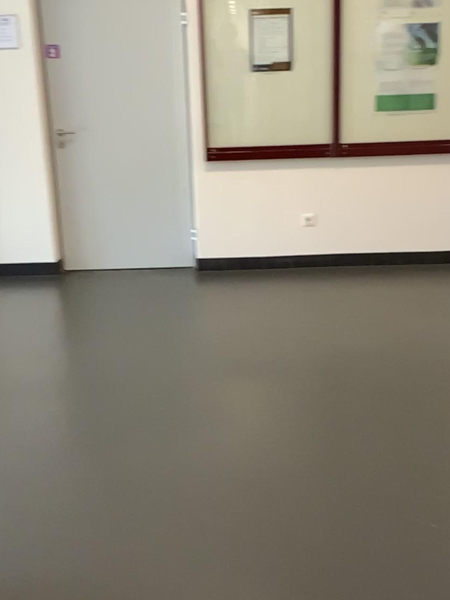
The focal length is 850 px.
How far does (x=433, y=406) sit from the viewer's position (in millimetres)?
3717

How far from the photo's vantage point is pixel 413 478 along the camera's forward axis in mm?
3117

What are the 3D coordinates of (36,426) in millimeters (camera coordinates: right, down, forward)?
(-803, 540, 3644)

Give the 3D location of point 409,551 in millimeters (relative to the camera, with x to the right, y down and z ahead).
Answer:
(581, 788, 2684)

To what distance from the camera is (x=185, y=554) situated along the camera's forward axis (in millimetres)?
2694

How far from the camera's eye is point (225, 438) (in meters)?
3.48

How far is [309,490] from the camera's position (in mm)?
3055

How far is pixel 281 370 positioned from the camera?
419 centimetres

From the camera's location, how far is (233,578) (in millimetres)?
2572

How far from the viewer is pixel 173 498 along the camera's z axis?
119 inches

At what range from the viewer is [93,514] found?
9.63 feet
